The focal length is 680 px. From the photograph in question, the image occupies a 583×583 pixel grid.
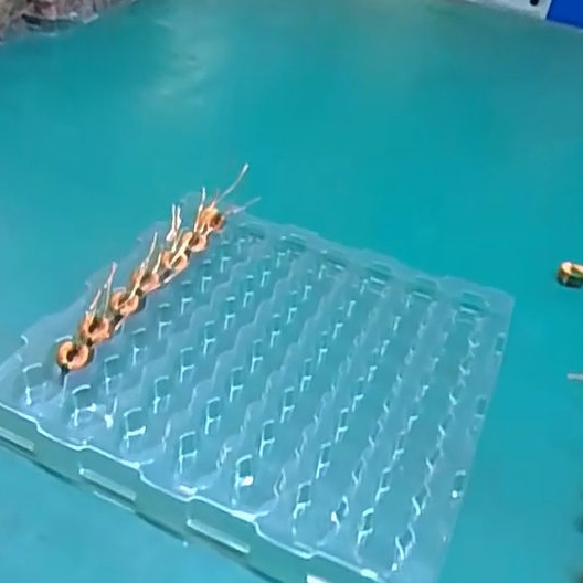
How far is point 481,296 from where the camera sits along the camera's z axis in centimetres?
53.6

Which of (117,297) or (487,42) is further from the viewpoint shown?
(487,42)

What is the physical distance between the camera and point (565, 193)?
4.261ft

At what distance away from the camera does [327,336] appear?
48.7cm

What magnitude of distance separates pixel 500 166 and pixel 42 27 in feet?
2.712

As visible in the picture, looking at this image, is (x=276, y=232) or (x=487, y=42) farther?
(x=487, y=42)

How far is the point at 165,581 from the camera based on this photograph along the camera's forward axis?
0.335 m

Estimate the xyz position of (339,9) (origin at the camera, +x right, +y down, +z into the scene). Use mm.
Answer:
(75, -458, 1147)

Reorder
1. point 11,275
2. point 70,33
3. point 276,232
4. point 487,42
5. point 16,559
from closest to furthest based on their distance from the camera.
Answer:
point 16,559 → point 11,275 → point 276,232 → point 70,33 → point 487,42

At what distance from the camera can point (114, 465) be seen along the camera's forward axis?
37.3cm

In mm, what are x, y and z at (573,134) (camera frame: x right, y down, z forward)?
(486, -269, 1233)

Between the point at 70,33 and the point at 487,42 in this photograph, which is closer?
the point at 70,33

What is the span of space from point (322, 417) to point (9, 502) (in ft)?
0.624

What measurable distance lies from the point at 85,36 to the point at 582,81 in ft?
2.576

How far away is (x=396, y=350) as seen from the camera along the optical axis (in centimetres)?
51.2

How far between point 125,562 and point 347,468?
13.7 cm

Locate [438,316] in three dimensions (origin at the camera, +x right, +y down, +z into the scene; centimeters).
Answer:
(10.7, 2.0, 50.7)

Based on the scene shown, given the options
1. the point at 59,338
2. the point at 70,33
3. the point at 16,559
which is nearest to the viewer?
the point at 16,559

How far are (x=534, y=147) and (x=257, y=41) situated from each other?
0.530m

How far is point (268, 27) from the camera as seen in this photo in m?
1.150

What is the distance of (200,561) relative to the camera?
34.6cm

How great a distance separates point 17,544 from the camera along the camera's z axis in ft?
1.110

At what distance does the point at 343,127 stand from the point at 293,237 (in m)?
0.772
